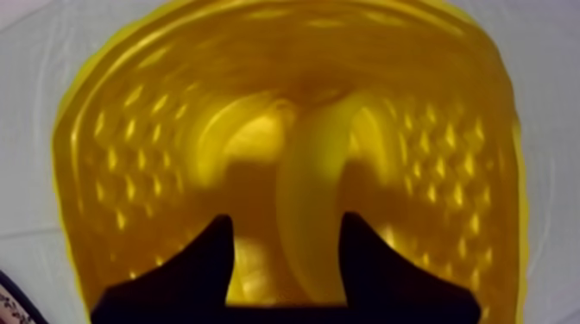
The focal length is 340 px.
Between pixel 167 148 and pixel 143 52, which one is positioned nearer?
pixel 143 52

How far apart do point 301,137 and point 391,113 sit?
57mm

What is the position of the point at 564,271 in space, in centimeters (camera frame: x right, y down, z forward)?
(22.6, 9.3, 20.9)

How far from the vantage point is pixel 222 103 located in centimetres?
19.1

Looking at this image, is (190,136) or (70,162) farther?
(190,136)

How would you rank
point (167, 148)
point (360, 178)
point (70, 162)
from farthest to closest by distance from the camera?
point (360, 178) > point (167, 148) > point (70, 162)

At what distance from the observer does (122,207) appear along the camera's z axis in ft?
0.467

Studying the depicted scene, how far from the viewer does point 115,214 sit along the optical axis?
13.7 centimetres

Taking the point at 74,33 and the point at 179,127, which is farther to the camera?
the point at 74,33

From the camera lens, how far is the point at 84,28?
0.687ft

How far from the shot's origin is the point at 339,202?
8.19 inches

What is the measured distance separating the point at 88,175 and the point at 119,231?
3.1 centimetres

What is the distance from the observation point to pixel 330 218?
0.209 meters

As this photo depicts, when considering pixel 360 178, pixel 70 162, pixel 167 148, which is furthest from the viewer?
pixel 360 178

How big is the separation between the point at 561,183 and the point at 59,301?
42.6cm

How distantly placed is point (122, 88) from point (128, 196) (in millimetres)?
52

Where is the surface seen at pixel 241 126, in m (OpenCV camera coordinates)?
(-0.036, -0.023, 0.203)

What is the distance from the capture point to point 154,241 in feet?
0.520

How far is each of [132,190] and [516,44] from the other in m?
0.277

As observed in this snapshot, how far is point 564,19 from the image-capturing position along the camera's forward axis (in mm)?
207

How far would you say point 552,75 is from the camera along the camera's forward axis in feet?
0.681

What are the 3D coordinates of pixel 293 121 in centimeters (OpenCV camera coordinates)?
(-0.4, -2.6, 20.7)

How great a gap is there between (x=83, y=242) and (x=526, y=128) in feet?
0.928
